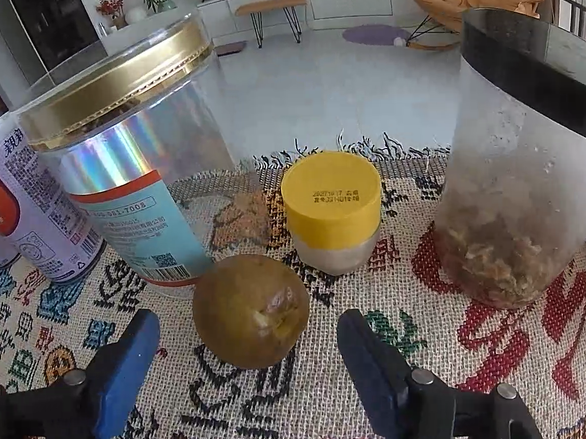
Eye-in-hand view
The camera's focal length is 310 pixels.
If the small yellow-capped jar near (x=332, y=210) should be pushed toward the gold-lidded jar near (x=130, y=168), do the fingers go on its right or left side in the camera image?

right

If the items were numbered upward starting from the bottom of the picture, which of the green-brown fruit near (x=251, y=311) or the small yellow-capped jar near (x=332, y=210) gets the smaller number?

the green-brown fruit

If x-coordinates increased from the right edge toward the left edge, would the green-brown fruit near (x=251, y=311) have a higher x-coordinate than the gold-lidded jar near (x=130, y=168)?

no

